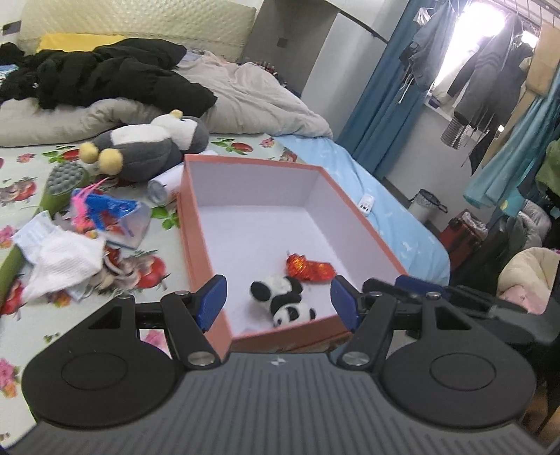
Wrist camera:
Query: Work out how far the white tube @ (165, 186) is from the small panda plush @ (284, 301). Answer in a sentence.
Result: The segment joining the white tube @ (165, 186) and the small panda plush @ (284, 301) has a length of 30.2 cm.
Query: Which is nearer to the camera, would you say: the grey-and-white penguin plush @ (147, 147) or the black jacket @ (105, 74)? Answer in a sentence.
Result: Of the black jacket @ (105, 74) and the grey-and-white penguin plush @ (147, 147), the one nearer the lens is the grey-and-white penguin plush.
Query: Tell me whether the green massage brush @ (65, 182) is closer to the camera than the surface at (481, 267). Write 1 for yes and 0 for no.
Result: 1
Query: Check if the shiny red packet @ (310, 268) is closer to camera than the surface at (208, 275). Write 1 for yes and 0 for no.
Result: 0
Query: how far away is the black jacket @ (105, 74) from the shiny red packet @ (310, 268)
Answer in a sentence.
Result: In the real scene, the shiny red packet @ (310, 268) and the black jacket @ (105, 74) are separated by 74.9 cm, point to point.
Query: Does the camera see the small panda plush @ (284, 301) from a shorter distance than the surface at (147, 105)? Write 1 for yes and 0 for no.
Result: 1
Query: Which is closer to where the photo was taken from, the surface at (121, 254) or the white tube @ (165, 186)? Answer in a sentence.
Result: Comparing how far the surface at (121, 254) and the white tube @ (165, 186) are from the camera, the nearer is the surface at (121, 254).
